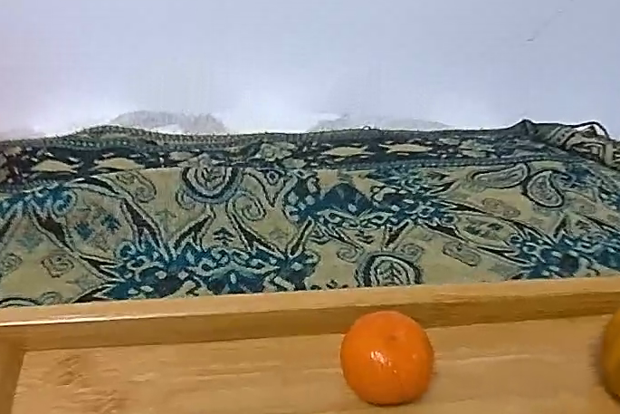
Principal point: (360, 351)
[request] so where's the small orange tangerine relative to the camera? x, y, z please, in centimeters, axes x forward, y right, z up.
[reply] 25.4, 1.3, -2.0
